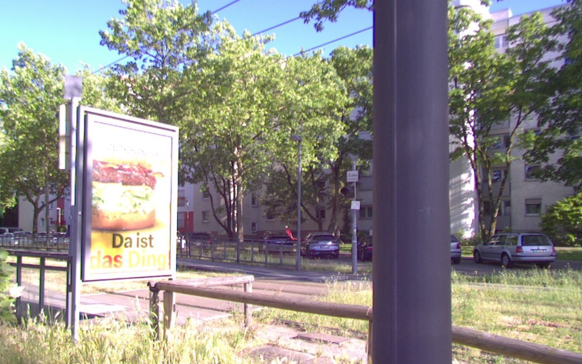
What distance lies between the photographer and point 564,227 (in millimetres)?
35332

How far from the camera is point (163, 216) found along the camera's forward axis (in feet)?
19.6

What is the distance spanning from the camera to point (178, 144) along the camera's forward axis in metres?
6.30

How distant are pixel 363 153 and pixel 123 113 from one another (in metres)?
35.3

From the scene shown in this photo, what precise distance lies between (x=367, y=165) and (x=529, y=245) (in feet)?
70.1

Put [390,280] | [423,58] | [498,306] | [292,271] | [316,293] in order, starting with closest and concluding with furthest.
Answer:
[423,58], [498,306], [316,293], [390,280], [292,271]

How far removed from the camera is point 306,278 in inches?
565

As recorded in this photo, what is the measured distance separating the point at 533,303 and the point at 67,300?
8927mm

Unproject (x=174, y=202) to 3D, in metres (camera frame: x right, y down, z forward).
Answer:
(-1.53, 0.26, 6.10)

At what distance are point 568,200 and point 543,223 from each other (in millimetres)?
2186

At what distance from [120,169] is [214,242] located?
1366 centimetres

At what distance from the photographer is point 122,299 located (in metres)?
9.17

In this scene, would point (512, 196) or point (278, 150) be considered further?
point (512, 196)

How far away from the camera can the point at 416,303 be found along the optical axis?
8470 millimetres

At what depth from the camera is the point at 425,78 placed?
2048mm

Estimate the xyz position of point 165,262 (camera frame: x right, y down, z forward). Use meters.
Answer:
(-1.62, 1.01, 5.93)

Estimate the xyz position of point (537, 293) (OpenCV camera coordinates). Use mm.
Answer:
(5029, 2249, 10208)

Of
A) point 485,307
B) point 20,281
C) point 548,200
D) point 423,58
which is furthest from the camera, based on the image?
point 548,200

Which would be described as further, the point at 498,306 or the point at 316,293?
the point at 316,293

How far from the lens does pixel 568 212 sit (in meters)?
34.7

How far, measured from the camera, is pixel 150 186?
5868 mm

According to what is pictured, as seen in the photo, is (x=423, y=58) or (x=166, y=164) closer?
(x=423, y=58)

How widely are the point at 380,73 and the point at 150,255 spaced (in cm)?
437
